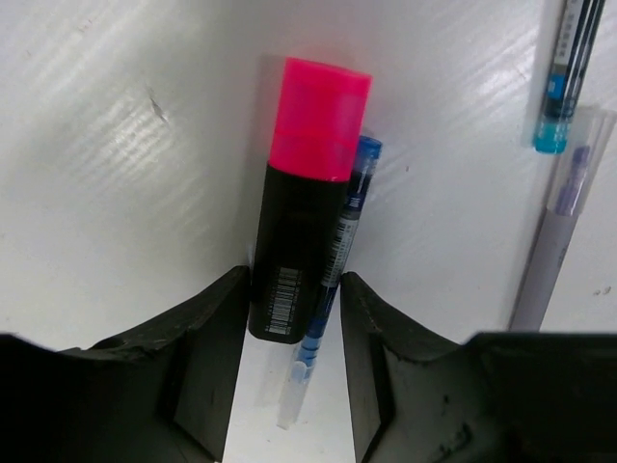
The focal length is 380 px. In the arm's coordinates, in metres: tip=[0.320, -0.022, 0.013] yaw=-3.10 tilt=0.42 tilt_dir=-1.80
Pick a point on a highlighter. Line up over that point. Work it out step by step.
Highlighter: at (304, 222)
Going straight down, the gripper lands at: (293, 277)
Gap right in the picture ≈ 0.003 m
Gap up in the picture ≈ 0.028 m
Picture right, in the arm's axes = (cos(yaw), sin(yaw)) = (cos(-3.10), sin(-3.10)) = (-0.999, -0.042)
Picture up, in the arm's axes = (-sin(yaw), cos(yaw)) = (0.042, -0.999)
Move = gap right * picture right + gap up * picture up = 0.003 * (-0.999, -0.042) + 0.028 * (0.042, -0.999) = (-0.002, -0.028) m
Goal = tip + move = (0.320, -0.022) + (-0.002, -0.028) = (0.318, -0.050) m
Distance to move = sqrt((-0.002)^2 + (-0.028)^2) = 0.028 m
Lined up before the move (within 0.02 m)? 0.028 >= 0.02, so no
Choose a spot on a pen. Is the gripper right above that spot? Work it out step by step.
Pen: at (340, 253)
Going straight down, the gripper lands at: (293, 277)
Gap right in the picture ≈ 0.017 m
Gap up in the picture ≈ 0.011 m
Picture right, in the arm's axes = (cos(yaw), sin(yaw)) = (cos(-3.10), sin(-3.10)) = (-0.999, -0.042)
Picture up, in the arm's axes = (-sin(yaw), cos(yaw)) = (0.042, -0.999)
Move = gap right * picture right + gap up * picture up = 0.017 * (-0.999, -0.042) + 0.011 * (0.042, -0.999) = (-0.017, -0.012) m
Goal = tip + move = (0.320, -0.022) + (-0.017, -0.012) = (0.303, -0.034) m
Distance to move = sqrt((-0.017)^2 + (-0.012)^2) = 0.021 m
Lined up (within 0.02 m)? 0.021 >= 0.02, so no
